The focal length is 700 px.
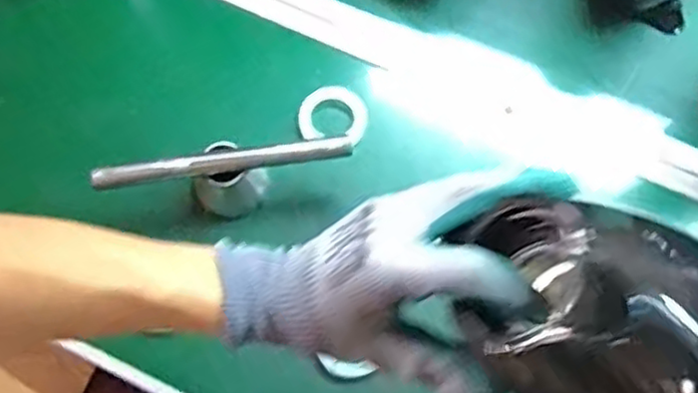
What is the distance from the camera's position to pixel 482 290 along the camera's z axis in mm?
322

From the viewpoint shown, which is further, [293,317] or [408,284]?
[293,317]

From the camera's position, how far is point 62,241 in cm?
38.0

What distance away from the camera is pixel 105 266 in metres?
0.38

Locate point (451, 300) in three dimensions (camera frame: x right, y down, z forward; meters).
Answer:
(0.049, 0.050, 0.334)

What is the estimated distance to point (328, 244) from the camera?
0.38 metres

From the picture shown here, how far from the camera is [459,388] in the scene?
13.91 inches

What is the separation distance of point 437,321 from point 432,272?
37mm

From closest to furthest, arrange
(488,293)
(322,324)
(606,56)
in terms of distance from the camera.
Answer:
(488,293)
(322,324)
(606,56)

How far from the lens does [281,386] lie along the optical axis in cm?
55.1

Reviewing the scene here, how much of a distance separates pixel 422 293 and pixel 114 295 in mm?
167

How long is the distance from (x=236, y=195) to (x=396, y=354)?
264 millimetres

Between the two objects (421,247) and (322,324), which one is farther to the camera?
(322,324)

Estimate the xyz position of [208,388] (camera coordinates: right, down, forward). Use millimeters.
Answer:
(-111, 151, 550)

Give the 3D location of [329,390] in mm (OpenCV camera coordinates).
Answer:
(-15, 154, 552)

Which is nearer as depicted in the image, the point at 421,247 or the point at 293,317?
the point at 421,247

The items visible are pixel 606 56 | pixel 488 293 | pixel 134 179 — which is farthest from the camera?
pixel 606 56

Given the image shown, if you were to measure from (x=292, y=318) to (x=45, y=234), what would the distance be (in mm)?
144

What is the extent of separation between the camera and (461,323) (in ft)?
1.14

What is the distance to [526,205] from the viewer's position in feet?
1.08

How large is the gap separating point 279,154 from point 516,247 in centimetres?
25.2

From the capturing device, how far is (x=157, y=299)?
37.6cm

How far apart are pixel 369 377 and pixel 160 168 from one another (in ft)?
0.76
